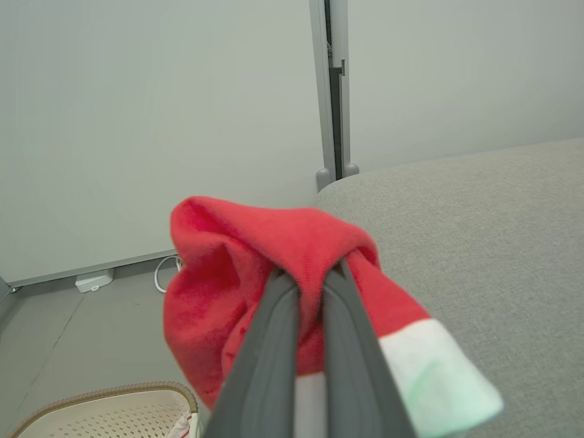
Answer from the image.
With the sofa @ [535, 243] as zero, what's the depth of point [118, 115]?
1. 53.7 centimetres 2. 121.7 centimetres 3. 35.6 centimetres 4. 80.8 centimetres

3

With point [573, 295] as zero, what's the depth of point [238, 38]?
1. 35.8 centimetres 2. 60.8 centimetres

1

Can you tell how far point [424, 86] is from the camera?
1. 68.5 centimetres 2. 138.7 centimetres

1

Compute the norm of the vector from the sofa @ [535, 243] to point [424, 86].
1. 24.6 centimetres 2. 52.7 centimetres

2

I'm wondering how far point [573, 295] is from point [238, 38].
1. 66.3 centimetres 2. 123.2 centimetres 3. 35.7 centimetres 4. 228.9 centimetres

1

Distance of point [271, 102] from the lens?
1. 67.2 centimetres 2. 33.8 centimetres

1

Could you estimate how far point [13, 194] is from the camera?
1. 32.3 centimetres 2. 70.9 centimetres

2

